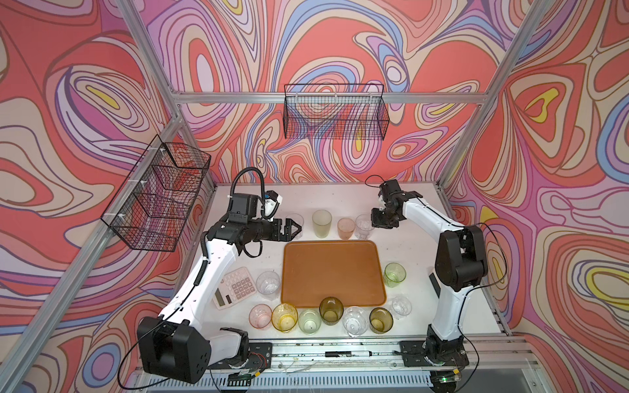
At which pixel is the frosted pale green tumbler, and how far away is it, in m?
(322, 218), 0.963 m
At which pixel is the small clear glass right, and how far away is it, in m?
(401, 307), 0.834 m
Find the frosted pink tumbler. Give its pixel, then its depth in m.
(346, 226), 1.018 m
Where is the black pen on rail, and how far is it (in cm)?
(327, 354), 75.5 cm
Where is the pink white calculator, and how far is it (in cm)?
(238, 285), 88.1 cm
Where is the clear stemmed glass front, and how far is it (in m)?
(355, 319), 0.823 m
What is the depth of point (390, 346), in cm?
77.6
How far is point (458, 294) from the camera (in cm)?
55.9
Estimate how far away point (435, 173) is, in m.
1.242
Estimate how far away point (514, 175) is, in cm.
80.6
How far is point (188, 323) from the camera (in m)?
0.403
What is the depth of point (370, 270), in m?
0.940
